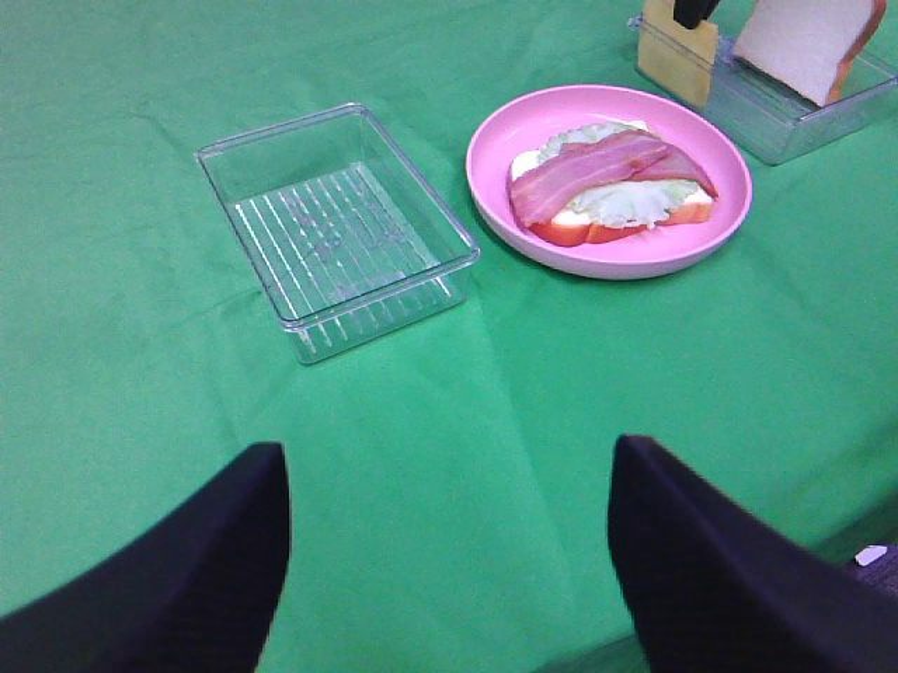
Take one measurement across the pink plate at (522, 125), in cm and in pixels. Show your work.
Actual size: about 20.8 cm
Opposite edges: (469, 182), (751, 182)
Size in the image = 751 - 469 = 282 px
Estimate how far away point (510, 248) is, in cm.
50.8
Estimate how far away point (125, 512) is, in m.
0.375
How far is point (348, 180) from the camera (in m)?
0.555
